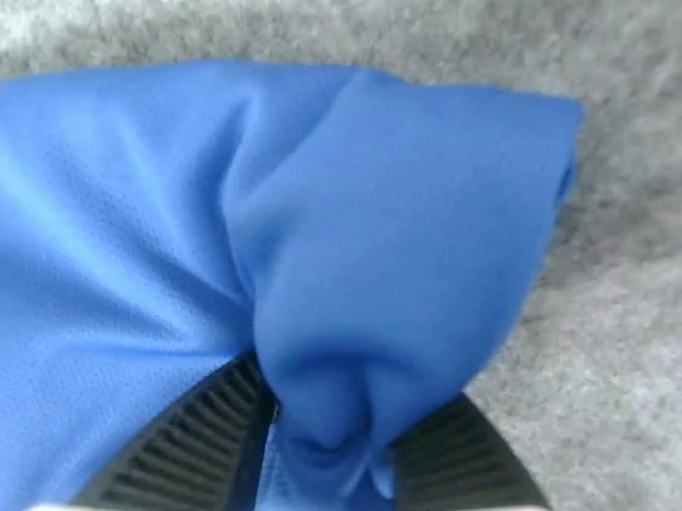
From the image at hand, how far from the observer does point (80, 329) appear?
5.54 inches

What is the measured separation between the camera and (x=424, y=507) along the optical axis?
0.080 m

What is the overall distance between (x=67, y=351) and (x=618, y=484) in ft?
0.461

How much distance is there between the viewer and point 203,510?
82 mm

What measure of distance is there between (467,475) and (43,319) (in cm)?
11.2

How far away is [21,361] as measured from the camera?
0.142 meters

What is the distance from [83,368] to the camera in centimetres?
14.1

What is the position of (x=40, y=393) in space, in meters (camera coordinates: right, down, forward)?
(-0.077, 0.035, 0.142)

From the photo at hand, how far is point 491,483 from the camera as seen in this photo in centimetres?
8.5

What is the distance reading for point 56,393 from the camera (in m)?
0.142

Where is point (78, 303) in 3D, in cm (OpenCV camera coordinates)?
(-6.6, 1.2, 14.0)

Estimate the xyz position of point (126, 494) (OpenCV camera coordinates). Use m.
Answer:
(-0.031, 0.035, 0.080)

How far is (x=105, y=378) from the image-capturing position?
141 mm

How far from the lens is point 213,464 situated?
90mm
